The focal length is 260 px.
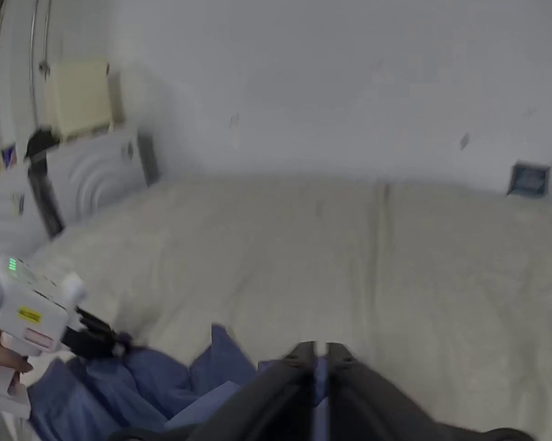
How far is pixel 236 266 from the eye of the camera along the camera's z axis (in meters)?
0.526

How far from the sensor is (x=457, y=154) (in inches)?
31.33

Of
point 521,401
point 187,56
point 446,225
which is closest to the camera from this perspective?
point 521,401

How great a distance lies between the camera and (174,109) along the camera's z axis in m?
1.308

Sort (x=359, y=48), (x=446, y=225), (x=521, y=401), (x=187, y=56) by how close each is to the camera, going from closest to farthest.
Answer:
1. (x=521, y=401)
2. (x=446, y=225)
3. (x=359, y=48)
4. (x=187, y=56)

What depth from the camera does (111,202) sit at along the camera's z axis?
3.935ft

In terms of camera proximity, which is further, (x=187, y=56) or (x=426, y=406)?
(x=187, y=56)

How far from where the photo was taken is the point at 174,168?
148.4 cm

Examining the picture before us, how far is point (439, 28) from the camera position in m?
0.645

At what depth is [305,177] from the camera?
1.103m

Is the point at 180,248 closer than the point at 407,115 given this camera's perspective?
Yes

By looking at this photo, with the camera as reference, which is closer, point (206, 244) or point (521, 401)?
point (521, 401)

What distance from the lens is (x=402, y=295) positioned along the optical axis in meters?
0.381

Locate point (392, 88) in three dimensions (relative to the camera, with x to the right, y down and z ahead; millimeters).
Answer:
(411, -498, 820)

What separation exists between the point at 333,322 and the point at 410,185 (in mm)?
724

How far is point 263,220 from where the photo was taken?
0.713 m

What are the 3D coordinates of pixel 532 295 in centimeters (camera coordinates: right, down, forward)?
(45.2, 13.3, 29.3)

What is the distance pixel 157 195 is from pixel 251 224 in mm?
608

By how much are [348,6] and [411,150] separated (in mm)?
630

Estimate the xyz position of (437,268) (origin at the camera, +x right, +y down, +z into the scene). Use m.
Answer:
(0.305, 0.092, 0.425)

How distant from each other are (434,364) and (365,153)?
0.859m

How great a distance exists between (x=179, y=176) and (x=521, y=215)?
1.641m

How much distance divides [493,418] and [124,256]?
2.579 feet
